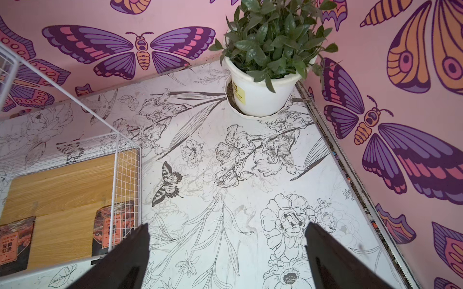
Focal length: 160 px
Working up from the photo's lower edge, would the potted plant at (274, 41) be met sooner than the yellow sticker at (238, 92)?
no

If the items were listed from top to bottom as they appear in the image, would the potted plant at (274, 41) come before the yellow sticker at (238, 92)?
yes

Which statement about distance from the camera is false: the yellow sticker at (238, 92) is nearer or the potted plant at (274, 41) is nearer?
the yellow sticker is nearer

